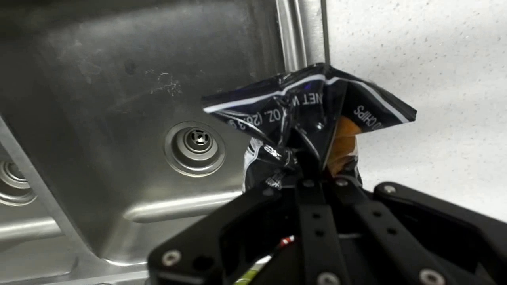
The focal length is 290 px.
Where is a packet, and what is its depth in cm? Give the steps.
Pixel: (303, 104)
Endpoints: (298, 70), (325, 166)
Span in the image = √((325 - 298)² + (166 - 70)²) = 100 px
Physical span ≈ 4.8 cm
Distance from the camera = focal length · physical span / span in the image = 290 · 4.8 / 100 = 13.9 cm
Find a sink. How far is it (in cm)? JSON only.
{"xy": [295, 44], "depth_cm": 31.9}
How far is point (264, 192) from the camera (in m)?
0.120
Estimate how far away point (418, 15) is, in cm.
30.7
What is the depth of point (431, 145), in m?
0.380
